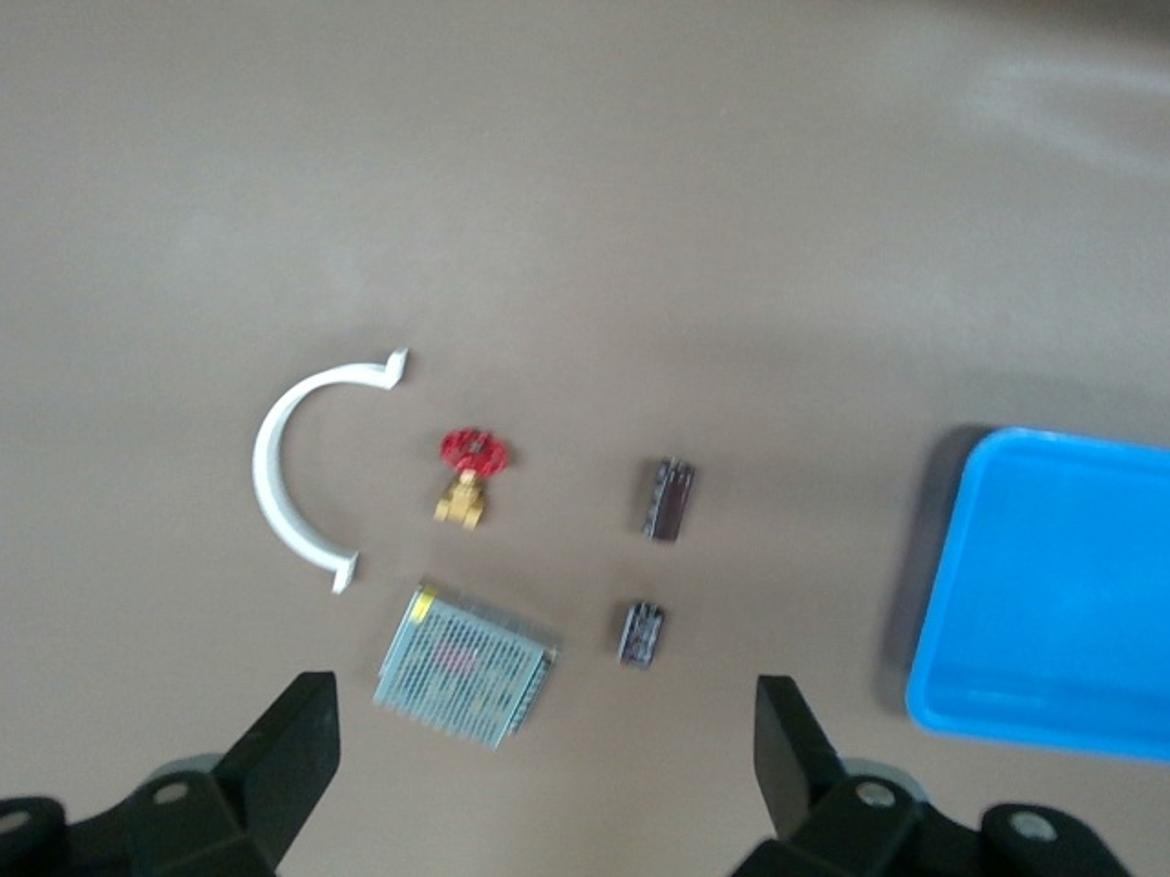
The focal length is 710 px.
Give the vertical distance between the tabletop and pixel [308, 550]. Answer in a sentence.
Pixel [308, 550] is 1.8 cm above the tabletop.
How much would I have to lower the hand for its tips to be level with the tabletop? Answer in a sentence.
The fingertips are 41.3 cm off the tabletop.
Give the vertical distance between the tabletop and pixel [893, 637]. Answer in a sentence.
Pixel [893, 637] is 0.0 cm above the tabletop.
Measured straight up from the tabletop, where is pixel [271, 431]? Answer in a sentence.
Pixel [271, 431] is 1.7 cm above the tabletop.
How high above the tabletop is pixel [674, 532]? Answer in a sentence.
Measured up from the tabletop, pixel [674, 532] is at 2.2 cm.
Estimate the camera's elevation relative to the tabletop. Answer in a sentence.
The lens's height over the tabletop is 56.2 cm.
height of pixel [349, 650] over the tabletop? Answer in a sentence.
Pixel [349, 650] is 0.0 cm above the tabletop.
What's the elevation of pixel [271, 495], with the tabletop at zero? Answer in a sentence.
Relative to the tabletop, the height of pixel [271, 495] is 1.8 cm.
